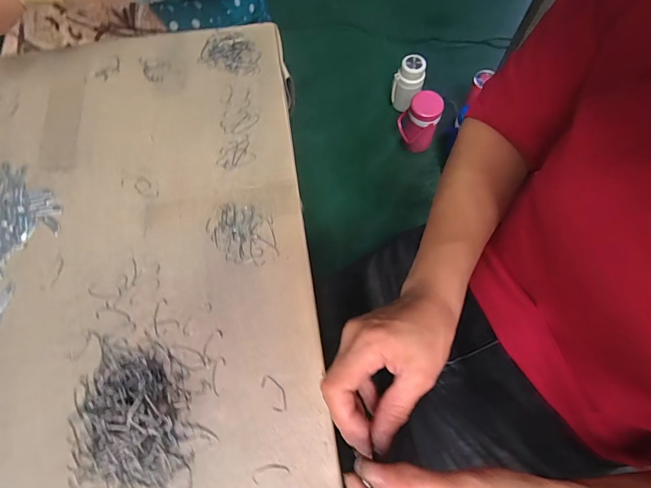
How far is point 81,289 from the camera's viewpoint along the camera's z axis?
1.316 feet

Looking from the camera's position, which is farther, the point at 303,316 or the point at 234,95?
the point at 234,95

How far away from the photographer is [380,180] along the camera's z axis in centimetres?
135.2

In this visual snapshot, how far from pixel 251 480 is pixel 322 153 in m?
1.256

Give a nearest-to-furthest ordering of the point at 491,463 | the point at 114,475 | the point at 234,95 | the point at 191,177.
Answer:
the point at 114,475 < the point at 491,463 < the point at 191,177 < the point at 234,95

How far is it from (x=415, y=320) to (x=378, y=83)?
4.982 feet

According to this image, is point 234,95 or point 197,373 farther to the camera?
point 234,95

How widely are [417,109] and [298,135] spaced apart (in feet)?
1.631

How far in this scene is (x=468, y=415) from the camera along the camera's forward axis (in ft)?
1.254

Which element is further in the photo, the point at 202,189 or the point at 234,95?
the point at 234,95

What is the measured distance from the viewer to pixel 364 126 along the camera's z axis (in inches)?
59.41

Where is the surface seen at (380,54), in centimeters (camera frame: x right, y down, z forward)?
(23.9, -82.6, 160.0)

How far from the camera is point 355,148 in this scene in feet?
4.749

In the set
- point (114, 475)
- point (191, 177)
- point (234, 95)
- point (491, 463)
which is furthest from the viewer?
point (234, 95)

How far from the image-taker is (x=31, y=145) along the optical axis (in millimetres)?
474

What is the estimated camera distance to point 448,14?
1659mm

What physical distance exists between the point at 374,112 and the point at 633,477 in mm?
1457

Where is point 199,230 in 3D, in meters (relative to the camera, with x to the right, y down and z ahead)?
(-0.144, -0.015, 0.421)

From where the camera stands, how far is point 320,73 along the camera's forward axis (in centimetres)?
159.3

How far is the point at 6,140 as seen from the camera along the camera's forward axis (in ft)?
1.566

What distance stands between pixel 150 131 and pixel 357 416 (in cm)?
43.2

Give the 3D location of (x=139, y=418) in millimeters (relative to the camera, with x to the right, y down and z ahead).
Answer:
(-165, 155, 326)

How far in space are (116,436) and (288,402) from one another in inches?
6.09
